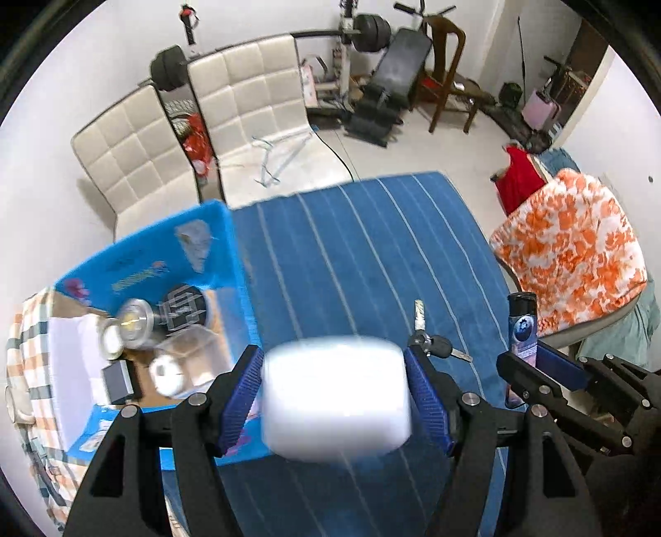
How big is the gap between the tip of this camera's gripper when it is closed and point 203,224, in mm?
219

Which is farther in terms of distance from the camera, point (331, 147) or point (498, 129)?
point (498, 129)

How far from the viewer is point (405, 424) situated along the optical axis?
80 mm

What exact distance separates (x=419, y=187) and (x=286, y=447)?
43.2cm

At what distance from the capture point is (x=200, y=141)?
125.4 centimetres

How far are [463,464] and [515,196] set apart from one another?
1695 millimetres

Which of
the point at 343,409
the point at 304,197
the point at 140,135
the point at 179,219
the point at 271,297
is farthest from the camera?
the point at 140,135

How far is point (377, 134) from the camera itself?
1425mm

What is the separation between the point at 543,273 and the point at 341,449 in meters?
0.781

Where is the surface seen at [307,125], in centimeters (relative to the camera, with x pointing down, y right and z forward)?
(-64.7, -10.2, 91.3)

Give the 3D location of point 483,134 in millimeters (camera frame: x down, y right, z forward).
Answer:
(-1305, 1349, 1684)

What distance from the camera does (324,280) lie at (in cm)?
34.0

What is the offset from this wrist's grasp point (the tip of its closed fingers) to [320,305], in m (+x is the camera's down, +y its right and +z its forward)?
(-0.002, -0.015, 0.197)

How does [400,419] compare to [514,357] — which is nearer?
[400,419]

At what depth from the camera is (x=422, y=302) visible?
33.2cm

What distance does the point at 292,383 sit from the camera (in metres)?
0.083

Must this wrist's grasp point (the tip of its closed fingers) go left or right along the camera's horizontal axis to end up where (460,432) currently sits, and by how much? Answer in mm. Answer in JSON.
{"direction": "right", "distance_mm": 39}

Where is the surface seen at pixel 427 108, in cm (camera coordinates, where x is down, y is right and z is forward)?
(-154.7, 85.1, 176.7)

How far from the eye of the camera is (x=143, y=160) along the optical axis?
0.686 m

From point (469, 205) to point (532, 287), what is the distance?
2.986 ft

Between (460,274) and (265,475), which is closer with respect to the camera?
(265,475)

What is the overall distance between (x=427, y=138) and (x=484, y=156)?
0.499m

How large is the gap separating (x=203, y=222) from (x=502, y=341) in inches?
17.14

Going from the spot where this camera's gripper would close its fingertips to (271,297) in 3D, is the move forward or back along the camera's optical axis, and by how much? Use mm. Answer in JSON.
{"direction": "forward", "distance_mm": 199}

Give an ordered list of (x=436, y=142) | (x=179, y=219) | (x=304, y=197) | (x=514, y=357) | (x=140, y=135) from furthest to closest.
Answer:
(x=436, y=142)
(x=140, y=135)
(x=304, y=197)
(x=179, y=219)
(x=514, y=357)

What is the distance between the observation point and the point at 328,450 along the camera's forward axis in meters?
0.080

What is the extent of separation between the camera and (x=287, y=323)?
12.50 inches
